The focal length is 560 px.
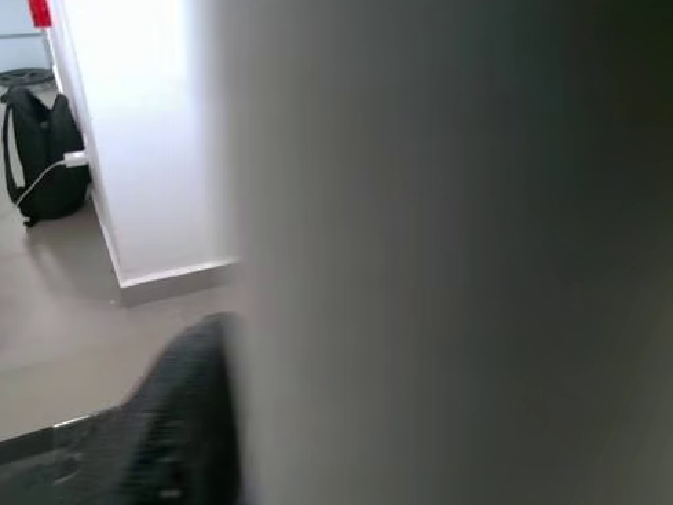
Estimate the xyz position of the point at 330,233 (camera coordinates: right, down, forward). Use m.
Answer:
(-0.001, -0.002, 0.057)

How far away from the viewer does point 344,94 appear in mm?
52

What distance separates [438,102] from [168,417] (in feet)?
0.163

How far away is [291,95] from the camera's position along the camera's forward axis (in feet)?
0.176

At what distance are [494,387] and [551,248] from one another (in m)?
0.017

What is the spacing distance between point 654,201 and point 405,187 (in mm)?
22

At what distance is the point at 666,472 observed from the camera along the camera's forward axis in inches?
2.43

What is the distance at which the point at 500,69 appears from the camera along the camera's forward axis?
0.160 ft

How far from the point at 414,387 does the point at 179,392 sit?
0.105 feet

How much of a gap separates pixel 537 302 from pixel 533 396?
12 millimetres

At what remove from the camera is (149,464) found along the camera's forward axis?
2.52 inches

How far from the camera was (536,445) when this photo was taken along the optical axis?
0.062m

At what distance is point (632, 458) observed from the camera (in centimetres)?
6.2

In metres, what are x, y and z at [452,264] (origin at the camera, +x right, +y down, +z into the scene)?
(0.011, 0.001, 0.054)

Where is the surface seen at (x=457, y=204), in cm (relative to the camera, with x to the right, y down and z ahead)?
(1.1, -0.4, 5.2)

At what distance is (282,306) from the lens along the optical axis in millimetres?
63

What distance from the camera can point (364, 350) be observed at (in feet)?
0.197
